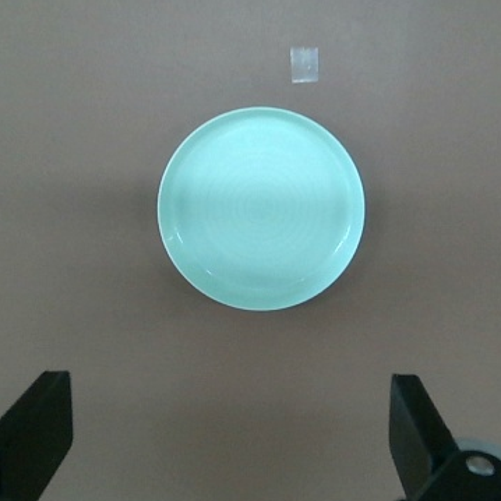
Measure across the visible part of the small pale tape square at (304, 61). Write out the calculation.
Physical span: about 3.1 cm
Endpoints: (304, 48), (304, 83)
Apparent span = 83 - 48 = 35 px
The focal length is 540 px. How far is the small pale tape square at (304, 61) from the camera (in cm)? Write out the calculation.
Distance = focal length * physical span / apparent span = 540 * 3.1 / 35 = 47.8 cm
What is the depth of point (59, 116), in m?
0.487
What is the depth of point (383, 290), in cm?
51.1
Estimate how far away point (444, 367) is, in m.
0.521
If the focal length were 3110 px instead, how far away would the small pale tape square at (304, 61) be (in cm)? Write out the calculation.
Distance = focal length * physical span / apparent span = 3110 * 3.1 / 35 = 275.5 cm
